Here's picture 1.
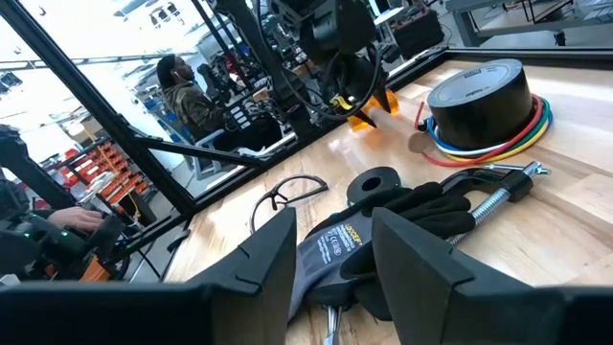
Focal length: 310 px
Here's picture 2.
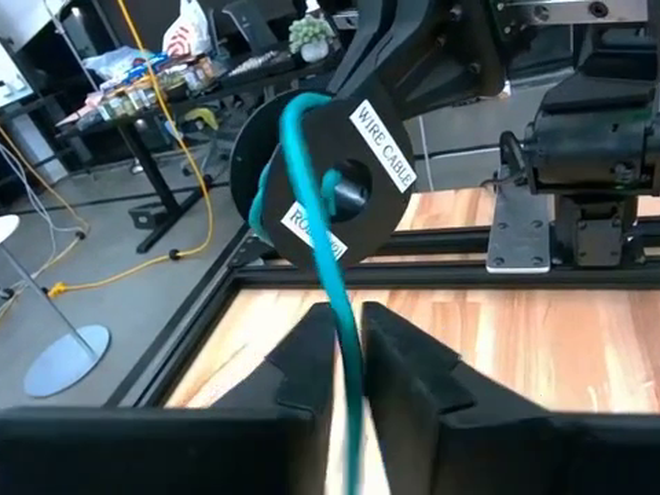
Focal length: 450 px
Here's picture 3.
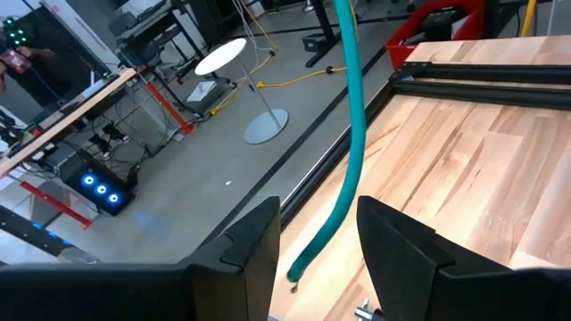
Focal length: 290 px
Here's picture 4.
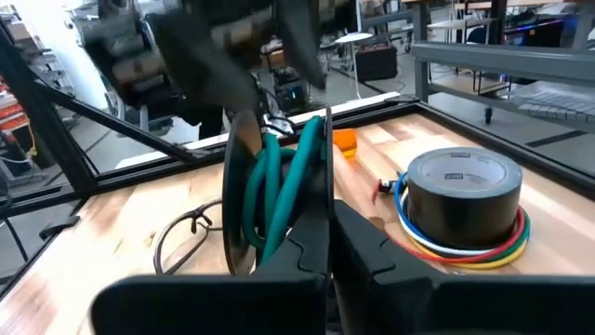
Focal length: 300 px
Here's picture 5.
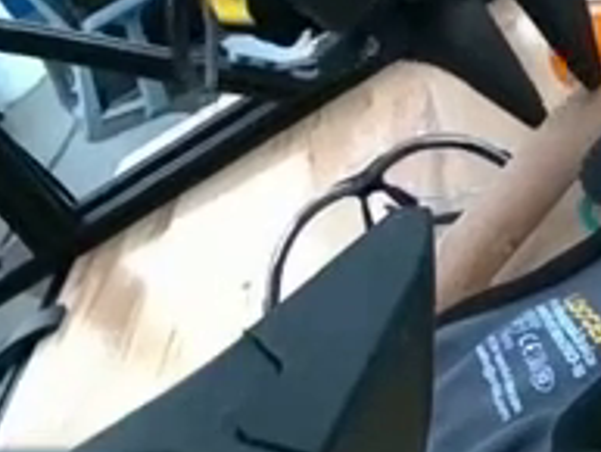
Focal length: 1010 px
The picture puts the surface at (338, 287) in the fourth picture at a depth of 8.6 centimeters.
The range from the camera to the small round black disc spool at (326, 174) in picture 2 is 16.5 centimeters.
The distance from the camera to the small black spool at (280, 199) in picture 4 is 10.4 centimeters.
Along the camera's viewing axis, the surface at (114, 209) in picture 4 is 55.3 centimeters out.
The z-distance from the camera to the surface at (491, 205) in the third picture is 34.7 centimeters.
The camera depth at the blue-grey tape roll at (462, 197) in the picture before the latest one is 27.5 centimeters.
